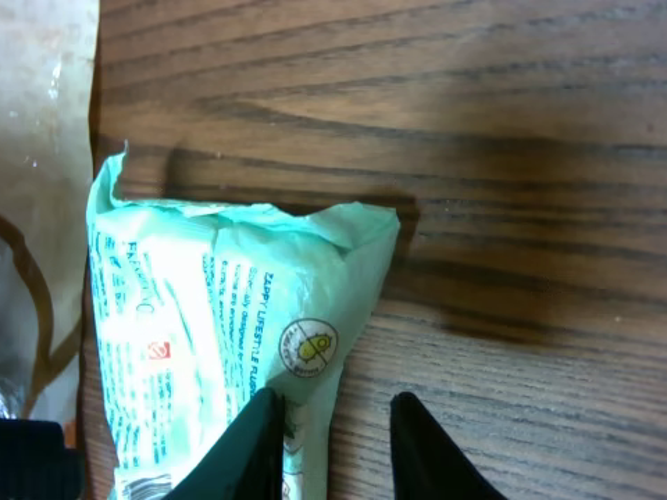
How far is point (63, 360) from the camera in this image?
16.3cm

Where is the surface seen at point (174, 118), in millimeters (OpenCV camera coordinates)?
(-45, -37, 129)

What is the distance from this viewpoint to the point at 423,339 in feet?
0.38

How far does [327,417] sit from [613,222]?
8.3 centimetres

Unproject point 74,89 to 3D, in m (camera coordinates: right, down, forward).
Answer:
(-0.077, -0.048, 0.136)

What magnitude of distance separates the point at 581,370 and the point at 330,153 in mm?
79

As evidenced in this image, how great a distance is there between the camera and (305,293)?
0.09 metres

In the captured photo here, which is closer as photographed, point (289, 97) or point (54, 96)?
point (289, 97)

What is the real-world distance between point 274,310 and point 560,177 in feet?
0.22

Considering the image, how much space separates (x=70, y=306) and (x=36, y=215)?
0.109ft

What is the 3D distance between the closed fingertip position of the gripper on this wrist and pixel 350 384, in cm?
3.2

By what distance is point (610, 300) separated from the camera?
0.10 metres

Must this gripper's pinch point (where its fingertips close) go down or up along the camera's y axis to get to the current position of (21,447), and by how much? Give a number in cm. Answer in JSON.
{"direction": "down", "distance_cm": 1.9}

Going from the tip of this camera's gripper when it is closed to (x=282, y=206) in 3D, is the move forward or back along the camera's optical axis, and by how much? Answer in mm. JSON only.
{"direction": "forward", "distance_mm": 27}

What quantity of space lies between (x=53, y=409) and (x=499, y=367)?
15.4 cm

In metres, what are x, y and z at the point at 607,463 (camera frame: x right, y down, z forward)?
(0.065, 0.051, 0.105)

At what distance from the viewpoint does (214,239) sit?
0.314 ft

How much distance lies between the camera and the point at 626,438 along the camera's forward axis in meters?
0.10

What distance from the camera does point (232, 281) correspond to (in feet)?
0.31

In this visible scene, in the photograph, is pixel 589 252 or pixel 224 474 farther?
pixel 589 252

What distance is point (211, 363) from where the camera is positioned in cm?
10.4

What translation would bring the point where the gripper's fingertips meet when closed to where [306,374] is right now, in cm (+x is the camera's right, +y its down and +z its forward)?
(-0.9, -0.8, 0.1)

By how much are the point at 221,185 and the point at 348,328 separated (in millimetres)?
58

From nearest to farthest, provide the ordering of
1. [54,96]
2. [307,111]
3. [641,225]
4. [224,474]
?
[224,474] < [641,225] < [307,111] < [54,96]

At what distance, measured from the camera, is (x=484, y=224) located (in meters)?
0.10

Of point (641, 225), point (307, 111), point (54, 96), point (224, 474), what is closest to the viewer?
point (224, 474)
